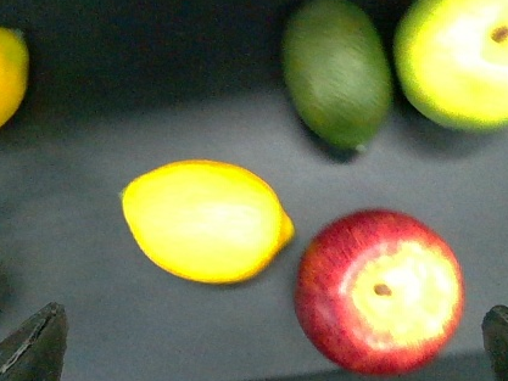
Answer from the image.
* **the lemon grip opening:** 3.0 inches
* **the avocado at (335, 69)–the red apple at (380, 290) distance:** 4.4 inches
* **the red apple at (380, 290) depth:** 8.6 inches
* **lens-to-green apple at (487, 38) distance:** 8.8 inches
* **camera-to-shelf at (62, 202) distance:** 12.2 inches
